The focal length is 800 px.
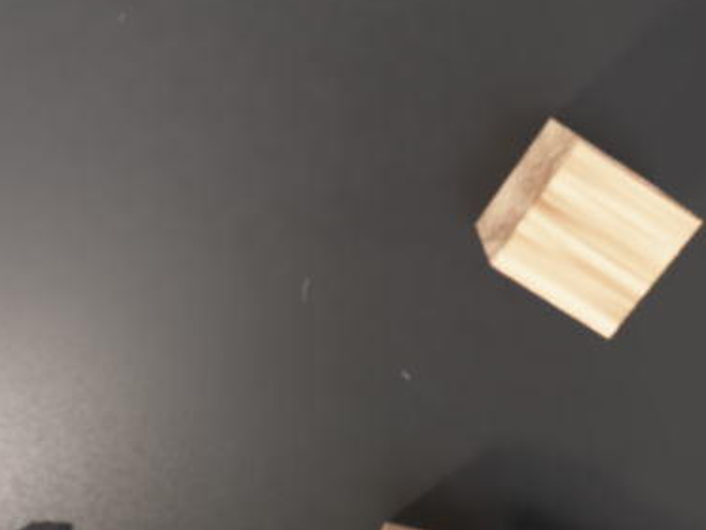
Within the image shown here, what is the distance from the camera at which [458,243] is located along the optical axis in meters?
0.24

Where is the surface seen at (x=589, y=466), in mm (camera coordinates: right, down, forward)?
(79, 68, 268)

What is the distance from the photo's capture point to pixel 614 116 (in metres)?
0.23

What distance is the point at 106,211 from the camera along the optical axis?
246mm

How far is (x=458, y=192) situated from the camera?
0.785 feet

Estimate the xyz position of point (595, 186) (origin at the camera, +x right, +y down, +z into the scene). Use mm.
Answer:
(61, -20, 198)

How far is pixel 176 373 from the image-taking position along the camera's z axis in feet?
0.86

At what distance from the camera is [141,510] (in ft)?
0.92

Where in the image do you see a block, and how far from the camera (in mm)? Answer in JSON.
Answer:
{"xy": [582, 229], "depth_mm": 202}

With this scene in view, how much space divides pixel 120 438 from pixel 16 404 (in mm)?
36

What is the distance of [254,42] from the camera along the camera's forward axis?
227mm

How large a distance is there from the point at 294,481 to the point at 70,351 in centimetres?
8.7

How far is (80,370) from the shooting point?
10.41 inches
